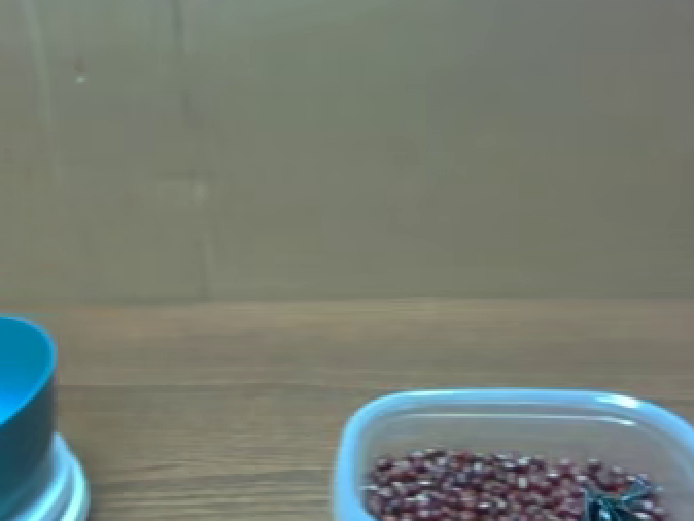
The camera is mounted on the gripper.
Q1. What's the depth of pixel (631, 237) in this frame? Reply in plain English.
A1. The distance from the camera to pixel (631, 237) is 60.9 centimeters.

Q2. What is the distance between the camera and pixel (262, 361)? Reply in plain English.
A2. From the look of it, pixel (262, 361) is 53.0 centimeters from the camera.

Q3. Checking: how far is pixel (281, 344) from my camera right now? Reply in plain English.
A3. The estimated depth of pixel (281, 344) from the camera is 55.6 centimeters.

Q4. Pixel (637, 184) — depth? Reply in plain English.
A4. Measured from the camera, pixel (637, 184) is 59.4 centimeters away.

Q5. Please tell me the depth of pixel (497, 272) as seen from the camera. Reply in plain English.
A5. From the viewpoint of this photo, pixel (497, 272) is 62.6 centimeters away.

Q6. What distance is pixel (565, 101) from the camera at? Reply in plain English.
A6. Along the camera's viewing axis, pixel (565, 101) is 57.5 centimeters out.

